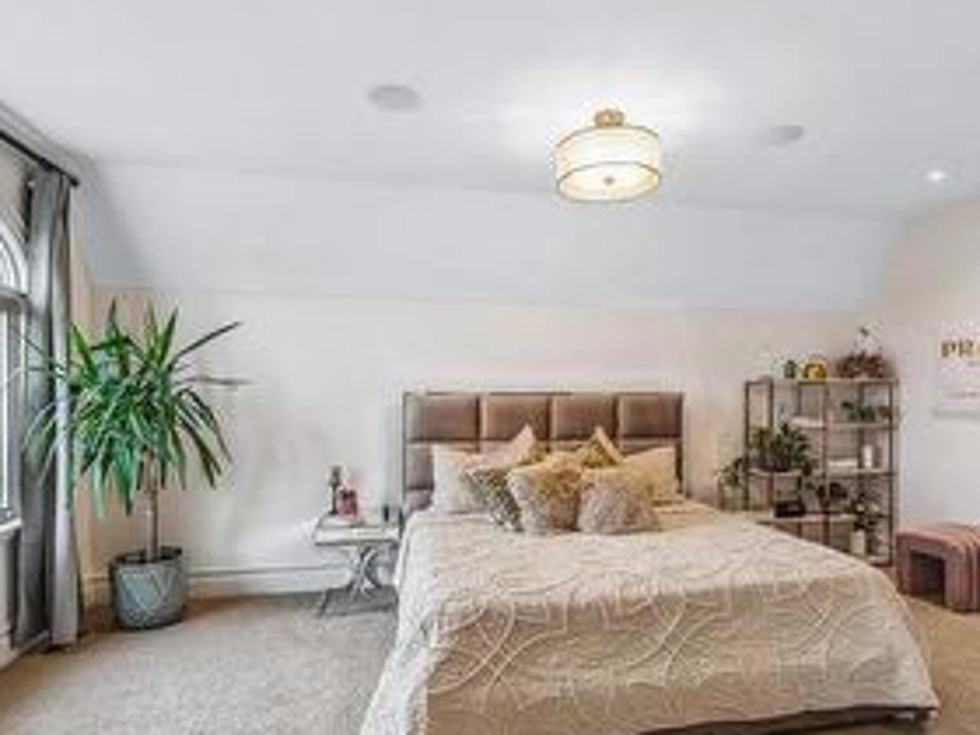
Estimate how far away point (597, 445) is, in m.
4.328
